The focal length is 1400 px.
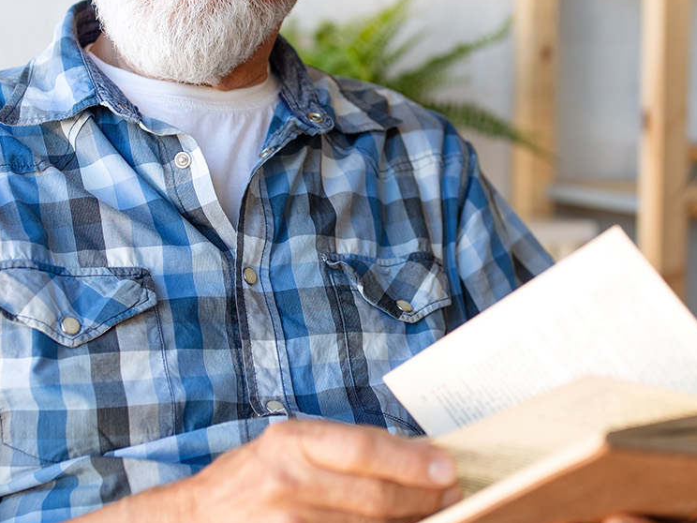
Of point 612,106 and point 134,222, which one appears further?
point 612,106

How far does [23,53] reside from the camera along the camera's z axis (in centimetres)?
209

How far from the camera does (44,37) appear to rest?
2122 millimetres

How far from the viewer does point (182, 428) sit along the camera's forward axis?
119 cm

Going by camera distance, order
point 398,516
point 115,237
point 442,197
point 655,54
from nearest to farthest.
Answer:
1. point 398,516
2. point 115,237
3. point 442,197
4. point 655,54

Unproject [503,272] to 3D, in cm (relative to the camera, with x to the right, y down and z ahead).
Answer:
(16, 1, 146)

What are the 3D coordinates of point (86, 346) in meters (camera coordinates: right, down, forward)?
(-0.21, 0.07, 1.17)

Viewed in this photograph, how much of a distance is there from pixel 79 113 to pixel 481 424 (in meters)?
0.56

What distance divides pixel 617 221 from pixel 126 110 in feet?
4.77

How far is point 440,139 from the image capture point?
4.86ft

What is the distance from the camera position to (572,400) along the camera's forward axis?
0.83 m

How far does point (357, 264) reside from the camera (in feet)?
4.36

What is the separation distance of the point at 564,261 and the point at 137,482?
0.44 metres

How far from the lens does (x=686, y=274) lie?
2569 millimetres

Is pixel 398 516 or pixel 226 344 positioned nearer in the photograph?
pixel 398 516

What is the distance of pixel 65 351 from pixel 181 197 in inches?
7.6

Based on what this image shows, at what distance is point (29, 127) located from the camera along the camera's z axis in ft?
4.10

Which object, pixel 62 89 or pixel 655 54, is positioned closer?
pixel 62 89

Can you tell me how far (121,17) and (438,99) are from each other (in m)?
1.12

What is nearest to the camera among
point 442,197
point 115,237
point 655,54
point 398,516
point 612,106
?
point 398,516

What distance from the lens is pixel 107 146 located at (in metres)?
1.27

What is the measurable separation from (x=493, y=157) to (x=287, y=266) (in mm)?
1234

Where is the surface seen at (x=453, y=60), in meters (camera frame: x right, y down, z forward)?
(0.17, -0.32, 2.20)
